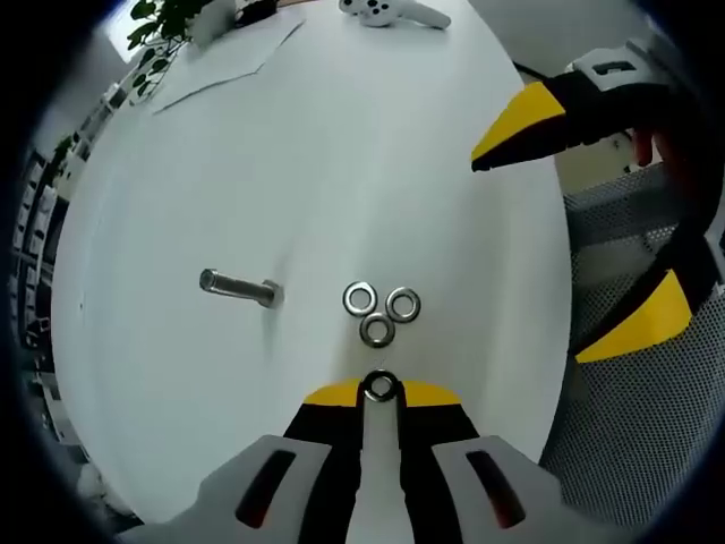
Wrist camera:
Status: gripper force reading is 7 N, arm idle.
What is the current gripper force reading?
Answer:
7 N
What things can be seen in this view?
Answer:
Metal rings, a bolt, grippers with yellow tips, a plant, a white controller, a mesh chair
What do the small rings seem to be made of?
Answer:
Shiny metal
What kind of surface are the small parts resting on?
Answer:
A white tabletop
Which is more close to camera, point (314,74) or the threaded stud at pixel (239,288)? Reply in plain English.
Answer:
The threaded stud at pixel (239,288) is nearer.
